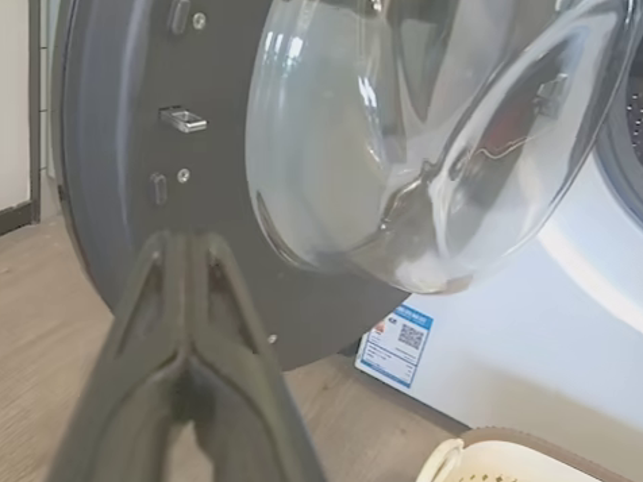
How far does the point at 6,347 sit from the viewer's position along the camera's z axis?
86.1 cm

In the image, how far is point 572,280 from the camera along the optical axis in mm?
707

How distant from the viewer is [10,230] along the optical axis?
1.080 meters

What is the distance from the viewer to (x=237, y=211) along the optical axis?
1.206 feet

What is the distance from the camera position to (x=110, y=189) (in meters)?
0.300

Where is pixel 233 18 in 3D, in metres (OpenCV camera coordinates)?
(-0.041, -0.105, 0.302)

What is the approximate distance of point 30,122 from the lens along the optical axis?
1.025 metres

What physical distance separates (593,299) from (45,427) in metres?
0.604

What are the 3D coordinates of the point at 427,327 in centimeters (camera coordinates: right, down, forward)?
(11.9, 9.9, 81.9)

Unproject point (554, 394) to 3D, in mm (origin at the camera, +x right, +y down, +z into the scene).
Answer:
(242, 162, 772)

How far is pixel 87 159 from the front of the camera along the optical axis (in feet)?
0.965

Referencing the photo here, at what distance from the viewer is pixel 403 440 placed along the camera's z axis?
2.768 ft

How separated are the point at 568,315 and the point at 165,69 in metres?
0.559

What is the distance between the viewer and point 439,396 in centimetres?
85.0

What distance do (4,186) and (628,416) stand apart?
92.1 centimetres
